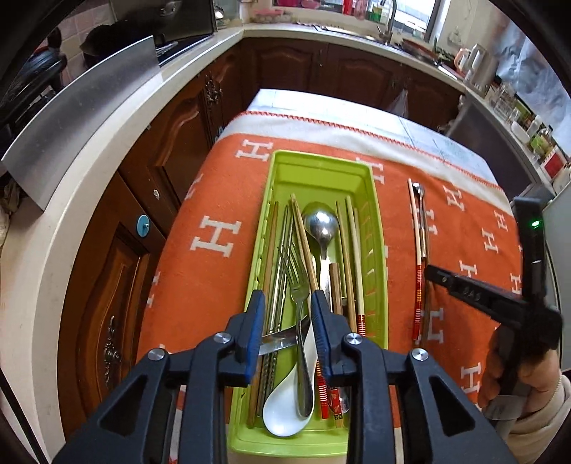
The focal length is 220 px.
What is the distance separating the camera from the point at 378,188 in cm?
29.0

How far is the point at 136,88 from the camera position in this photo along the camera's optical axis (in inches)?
9.52

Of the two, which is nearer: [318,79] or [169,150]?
[169,150]

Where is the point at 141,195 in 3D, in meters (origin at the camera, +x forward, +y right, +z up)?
(0.300, -0.234, 0.076)

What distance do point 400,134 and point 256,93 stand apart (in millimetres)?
760

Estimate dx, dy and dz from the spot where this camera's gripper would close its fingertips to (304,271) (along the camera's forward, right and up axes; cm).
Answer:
(8.3, 2.0, 0.6)

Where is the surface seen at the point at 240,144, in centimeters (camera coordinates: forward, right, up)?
(31.0, -6.7, 15.0)

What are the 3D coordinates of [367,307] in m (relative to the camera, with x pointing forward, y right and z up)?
(0.194, 0.080, -0.063)

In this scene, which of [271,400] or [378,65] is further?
[378,65]

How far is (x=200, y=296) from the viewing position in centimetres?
20.5

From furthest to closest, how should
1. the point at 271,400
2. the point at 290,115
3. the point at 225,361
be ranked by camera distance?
the point at 290,115
the point at 271,400
the point at 225,361

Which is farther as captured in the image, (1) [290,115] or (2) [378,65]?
(2) [378,65]

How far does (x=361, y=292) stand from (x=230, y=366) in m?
0.165

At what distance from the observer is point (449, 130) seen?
32.03 inches

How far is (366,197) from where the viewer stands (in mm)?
242

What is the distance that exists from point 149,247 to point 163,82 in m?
0.292

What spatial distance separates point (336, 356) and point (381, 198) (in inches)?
10.25

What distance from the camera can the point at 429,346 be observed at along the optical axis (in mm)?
192

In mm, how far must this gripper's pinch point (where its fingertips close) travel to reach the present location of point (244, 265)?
102

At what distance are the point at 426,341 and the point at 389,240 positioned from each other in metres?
0.132

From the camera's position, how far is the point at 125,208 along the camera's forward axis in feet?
0.853

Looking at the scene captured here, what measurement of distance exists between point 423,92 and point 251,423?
126.9 cm

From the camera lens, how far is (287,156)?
247mm

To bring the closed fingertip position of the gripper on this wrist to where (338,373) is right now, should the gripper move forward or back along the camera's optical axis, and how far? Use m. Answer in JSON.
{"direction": "back", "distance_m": 0.066}

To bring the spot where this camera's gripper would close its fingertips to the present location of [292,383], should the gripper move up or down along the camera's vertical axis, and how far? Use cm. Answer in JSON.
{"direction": "down", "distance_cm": 8.9}

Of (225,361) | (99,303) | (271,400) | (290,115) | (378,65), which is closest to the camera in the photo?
(225,361)

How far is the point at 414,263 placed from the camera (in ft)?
0.784
